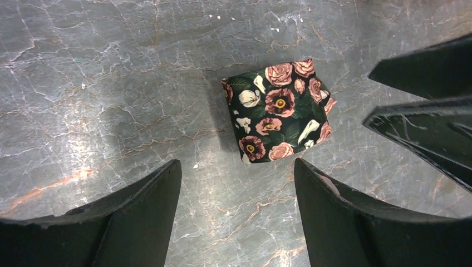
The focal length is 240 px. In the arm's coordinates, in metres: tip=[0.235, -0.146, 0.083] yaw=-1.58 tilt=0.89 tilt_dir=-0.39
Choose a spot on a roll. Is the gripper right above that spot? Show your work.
Roll: pixel (278, 110)
Spot straight below the gripper: (203, 149)
Offset right in the picture ~ 0.042 m
Offset up in the picture ~ 0.033 m
Picture right, in the arm's axes = (cos(yaw), sin(yaw)) = (cos(-1.58), sin(-1.58)) = (-0.009, -1.000)
Picture up, in the arm's axes = (-sin(yaw), cos(yaw)) = (1.000, -0.009)
Move = offset right * picture right + offset up * picture up = 0.042 * (-0.009, -1.000) + 0.033 * (1.000, -0.009) = (0.033, -0.042) m
New position = tip + move = (0.235, -0.146) + (0.033, -0.042) = (0.268, -0.188) m
Distance to move = sqrt(0.033**2 + (-0.042)**2) = 0.053 m
Lined up (within 0.02 m)? 0.053 >= 0.02, so no
